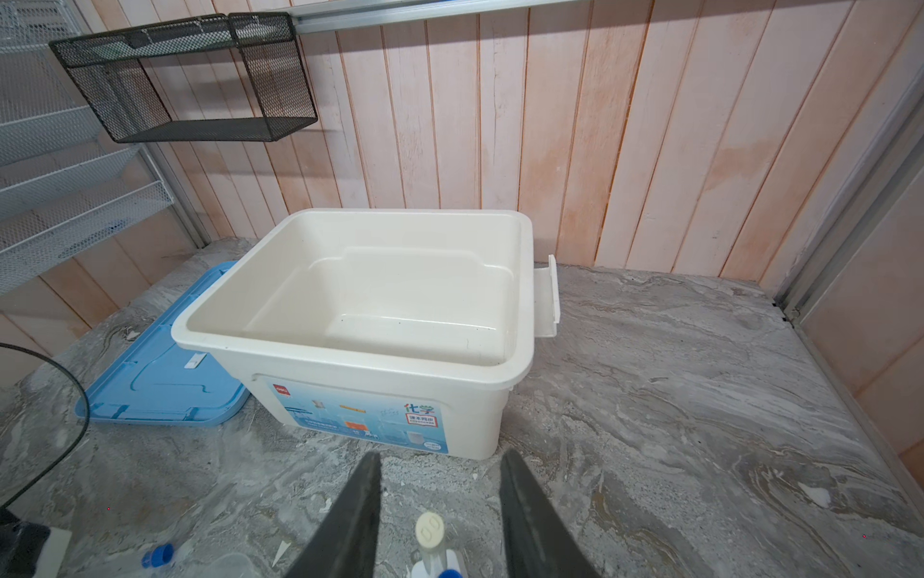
Q1. Determine the axial distance between the fingertips and the white-capped tube @ (429, 531). Report lengths in m. Round it.
A1. 0.03 m.

Q2. Which vertical way does the arm shift, in its camera's picture, to aim straight at the white-capped tube @ (429, 531)?
A2. Down.

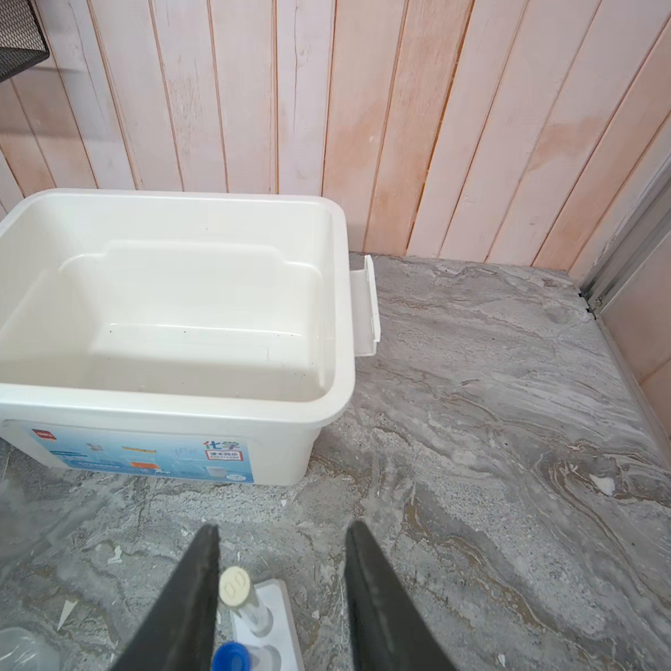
Q3. Determine the axial distance between the fingertips and the white cap @ (234, 584). Report lengths in m. Round it.
A3. 0.05 m.

Q4. Which vertical way does the arm shift, in its camera's picture, to aim straight at the white cap @ (234, 584)?
A4. Down.

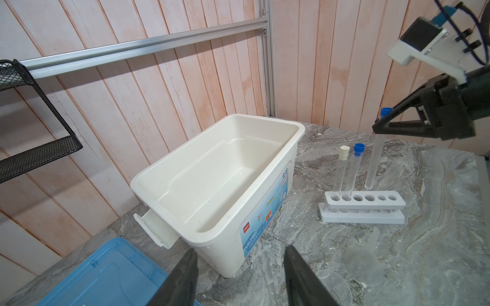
Q5. Determine the axial distance between the fingertips and the white six-hole rack @ (371, 203). Report lengths in m. Round it.
A5. 0.21 m.

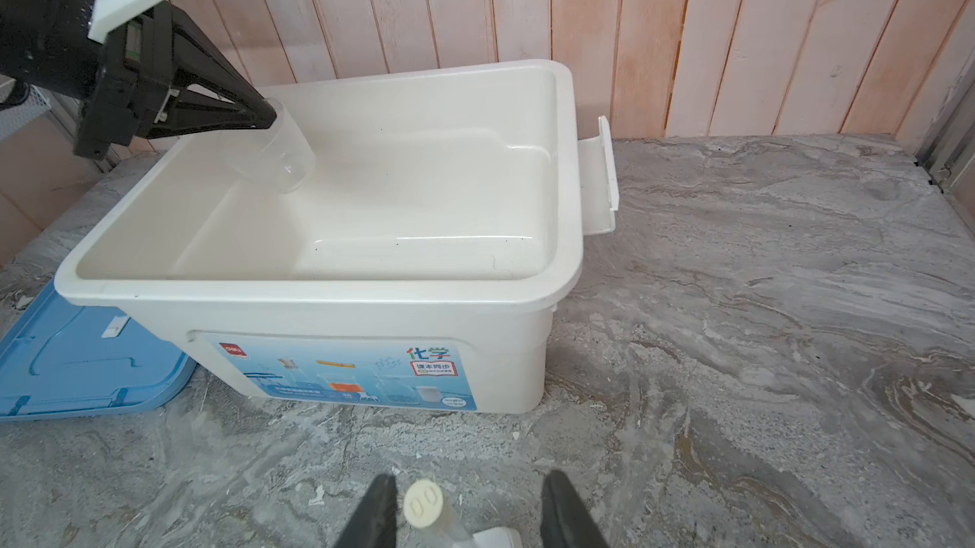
Q6. Determine the axial distance between the fingertips and the white bin @ (313, 297). Report lengths in m. Round it.
A6. 0.13 m.

